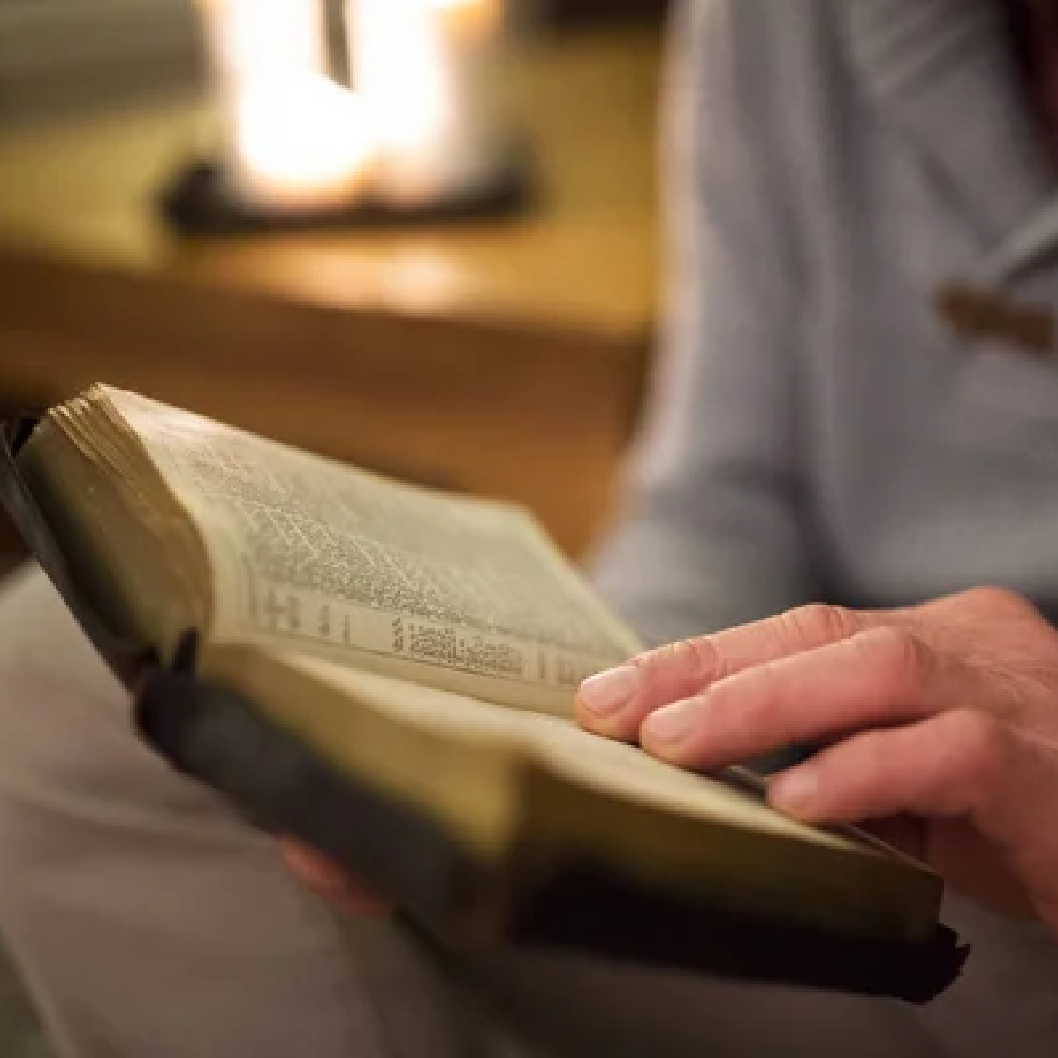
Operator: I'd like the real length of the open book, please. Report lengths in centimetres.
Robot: about 25.1 cm
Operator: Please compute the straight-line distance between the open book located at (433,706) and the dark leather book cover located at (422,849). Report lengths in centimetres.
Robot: about 3.9 cm
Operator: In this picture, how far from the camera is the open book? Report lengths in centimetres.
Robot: about 50.2 cm
